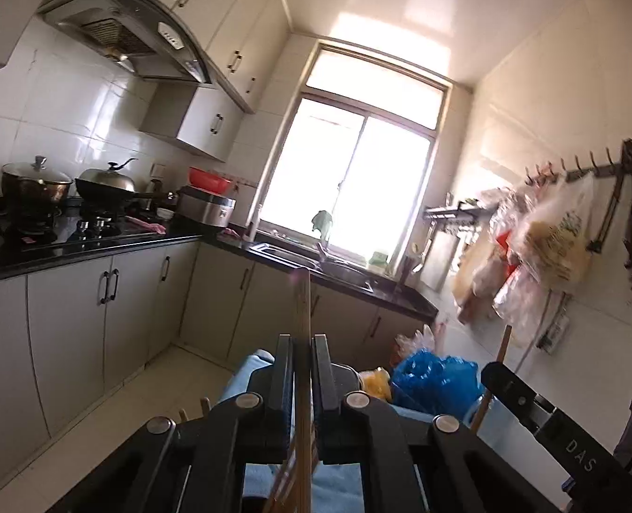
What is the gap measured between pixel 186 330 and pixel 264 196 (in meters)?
1.149

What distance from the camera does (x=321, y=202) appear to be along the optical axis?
7.165 ft

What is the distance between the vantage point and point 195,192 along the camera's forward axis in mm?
1534

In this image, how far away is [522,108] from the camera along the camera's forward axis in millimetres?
1067

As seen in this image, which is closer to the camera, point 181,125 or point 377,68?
point 181,125

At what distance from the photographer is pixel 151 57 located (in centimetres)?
89.9

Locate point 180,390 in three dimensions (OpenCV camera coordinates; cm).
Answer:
(-71.5, 70.4, 128.6)

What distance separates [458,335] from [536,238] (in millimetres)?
736

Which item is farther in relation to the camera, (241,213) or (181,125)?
(241,213)

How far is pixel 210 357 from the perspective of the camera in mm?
1678

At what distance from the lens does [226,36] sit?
1.157 m

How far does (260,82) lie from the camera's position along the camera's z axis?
184.6 cm

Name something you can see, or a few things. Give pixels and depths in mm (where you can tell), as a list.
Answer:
- thin wooden chopstick (302, 311)
- blue tablecloth (338, 508): 304 mm
- black counter (70, 246): 666 mm

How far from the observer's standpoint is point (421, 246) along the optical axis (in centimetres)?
195.6

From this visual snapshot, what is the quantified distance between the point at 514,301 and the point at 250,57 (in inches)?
76.13

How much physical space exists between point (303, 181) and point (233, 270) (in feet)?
3.128

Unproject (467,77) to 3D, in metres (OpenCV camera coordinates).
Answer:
(1.224, -1.443, 1.749)

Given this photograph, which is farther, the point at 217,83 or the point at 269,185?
the point at 269,185
